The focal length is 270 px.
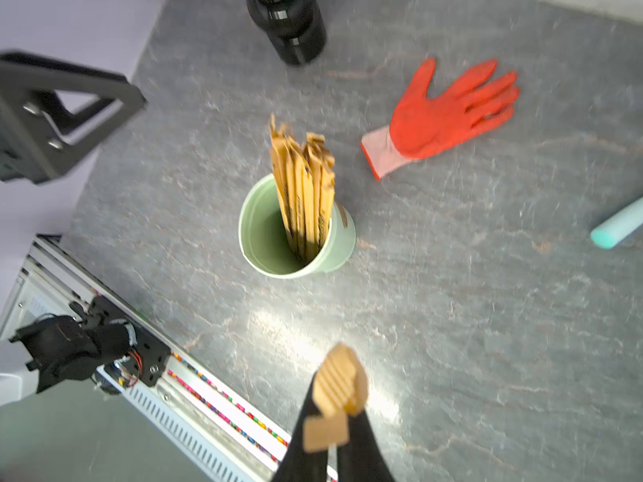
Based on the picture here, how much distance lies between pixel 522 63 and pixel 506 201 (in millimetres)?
188

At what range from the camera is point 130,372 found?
49.9 centimetres

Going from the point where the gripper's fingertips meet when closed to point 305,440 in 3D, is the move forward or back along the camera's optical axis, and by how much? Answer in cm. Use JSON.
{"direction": "back", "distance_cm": 2.9}

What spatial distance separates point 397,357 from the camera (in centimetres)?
39.0

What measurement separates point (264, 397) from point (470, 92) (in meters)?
0.531

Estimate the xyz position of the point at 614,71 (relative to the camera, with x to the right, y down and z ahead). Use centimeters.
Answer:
(38.9, -21.0, 34.0)

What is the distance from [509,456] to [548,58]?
502mm

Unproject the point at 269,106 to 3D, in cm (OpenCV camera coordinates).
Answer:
(-9.0, -22.2, 47.4)

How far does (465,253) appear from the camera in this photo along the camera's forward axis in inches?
14.76

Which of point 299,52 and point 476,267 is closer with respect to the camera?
point 476,267

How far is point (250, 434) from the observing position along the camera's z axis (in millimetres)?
443

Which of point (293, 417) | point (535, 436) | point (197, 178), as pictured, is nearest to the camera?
point (535, 436)

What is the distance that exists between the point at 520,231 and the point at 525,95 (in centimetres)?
17.9

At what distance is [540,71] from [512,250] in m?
0.238

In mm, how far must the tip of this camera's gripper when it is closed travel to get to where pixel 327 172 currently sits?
156

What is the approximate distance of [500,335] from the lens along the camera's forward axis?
0.357 meters

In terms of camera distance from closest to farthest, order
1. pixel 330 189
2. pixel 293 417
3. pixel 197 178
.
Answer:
pixel 330 189 → pixel 293 417 → pixel 197 178

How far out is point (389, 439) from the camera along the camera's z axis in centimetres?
38.5

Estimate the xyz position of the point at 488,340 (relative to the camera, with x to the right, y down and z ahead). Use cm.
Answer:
(22.6, 12.4, 36.1)

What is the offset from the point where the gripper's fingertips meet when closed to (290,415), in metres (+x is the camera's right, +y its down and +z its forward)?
(-0.050, 0.203, 0.330)

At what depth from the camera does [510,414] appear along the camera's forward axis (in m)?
0.349

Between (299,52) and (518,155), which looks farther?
(299,52)

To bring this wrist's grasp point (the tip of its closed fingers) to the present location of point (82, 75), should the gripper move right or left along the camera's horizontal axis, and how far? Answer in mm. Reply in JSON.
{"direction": "left", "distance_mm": 158}

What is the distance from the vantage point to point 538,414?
34.1 centimetres

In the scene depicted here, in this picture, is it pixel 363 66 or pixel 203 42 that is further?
pixel 203 42

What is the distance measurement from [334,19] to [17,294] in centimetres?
82.2

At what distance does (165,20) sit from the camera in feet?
1.812
